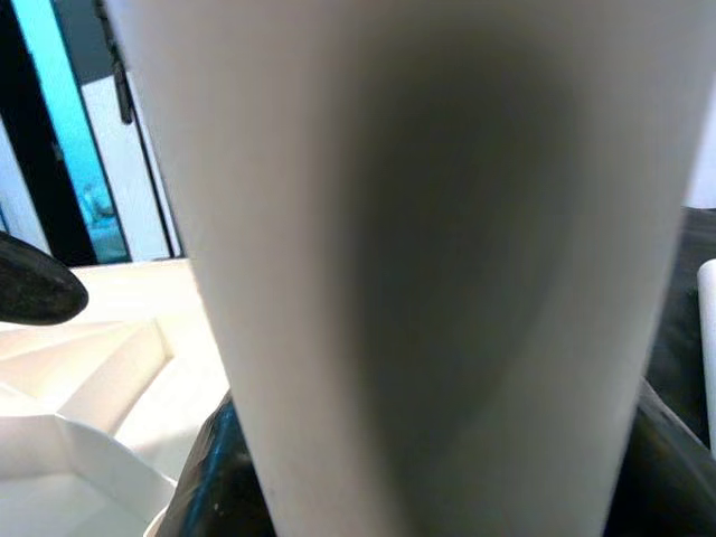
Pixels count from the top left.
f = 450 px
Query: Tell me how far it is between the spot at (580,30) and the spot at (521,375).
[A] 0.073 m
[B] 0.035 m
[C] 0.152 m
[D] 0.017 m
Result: B
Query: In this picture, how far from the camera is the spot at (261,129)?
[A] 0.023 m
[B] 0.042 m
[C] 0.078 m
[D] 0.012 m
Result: B
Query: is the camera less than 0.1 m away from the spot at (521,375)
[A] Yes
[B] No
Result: A
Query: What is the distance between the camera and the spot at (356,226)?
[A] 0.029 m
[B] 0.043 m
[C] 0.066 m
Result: B
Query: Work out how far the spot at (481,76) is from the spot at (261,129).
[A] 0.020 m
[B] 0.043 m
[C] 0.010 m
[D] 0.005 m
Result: A
